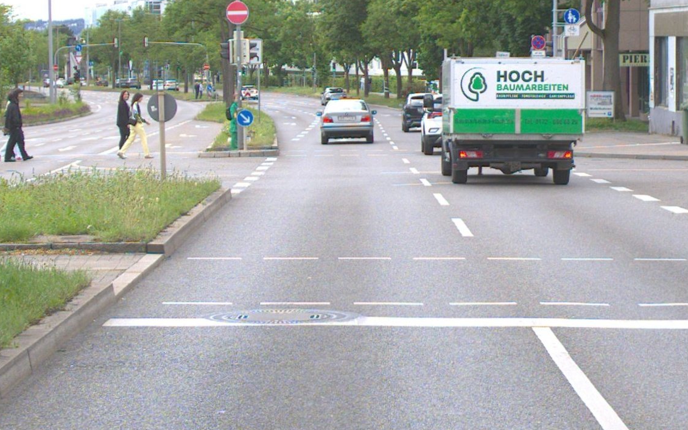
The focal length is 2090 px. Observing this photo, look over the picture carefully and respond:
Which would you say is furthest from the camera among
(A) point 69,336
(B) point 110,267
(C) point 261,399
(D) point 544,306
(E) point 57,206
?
(E) point 57,206

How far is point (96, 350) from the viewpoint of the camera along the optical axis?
12766 mm

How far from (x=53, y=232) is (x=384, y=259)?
3192 millimetres

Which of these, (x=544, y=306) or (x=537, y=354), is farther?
(x=544, y=306)

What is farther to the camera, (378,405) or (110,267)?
(110,267)

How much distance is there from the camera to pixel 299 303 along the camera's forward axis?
1571 cm

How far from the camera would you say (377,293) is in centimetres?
1647

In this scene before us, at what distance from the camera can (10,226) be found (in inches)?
785

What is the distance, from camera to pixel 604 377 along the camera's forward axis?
11769 mm

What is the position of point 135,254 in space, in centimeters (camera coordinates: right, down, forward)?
(-194, 37, 1951)

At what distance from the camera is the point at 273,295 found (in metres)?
16.3

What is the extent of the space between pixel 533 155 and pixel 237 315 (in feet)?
65.1

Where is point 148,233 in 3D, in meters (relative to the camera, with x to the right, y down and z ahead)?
(-1.84, 0.17, 19.68)

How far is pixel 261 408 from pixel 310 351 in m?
2.43

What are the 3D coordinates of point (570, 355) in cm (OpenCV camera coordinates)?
(138, 85, 1270)

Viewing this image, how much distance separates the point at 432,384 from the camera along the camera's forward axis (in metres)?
11.5

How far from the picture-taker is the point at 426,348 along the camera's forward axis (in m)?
13.0

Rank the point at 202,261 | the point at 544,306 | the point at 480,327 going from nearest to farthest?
the point at 480,327 < the point at 544,306 < the point at 202,261

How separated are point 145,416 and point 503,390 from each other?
6.72 ft

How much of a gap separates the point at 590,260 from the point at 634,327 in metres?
5.60

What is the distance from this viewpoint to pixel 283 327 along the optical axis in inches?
549

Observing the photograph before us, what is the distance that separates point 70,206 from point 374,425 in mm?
11882

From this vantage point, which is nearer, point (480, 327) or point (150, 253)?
point (480, 327)
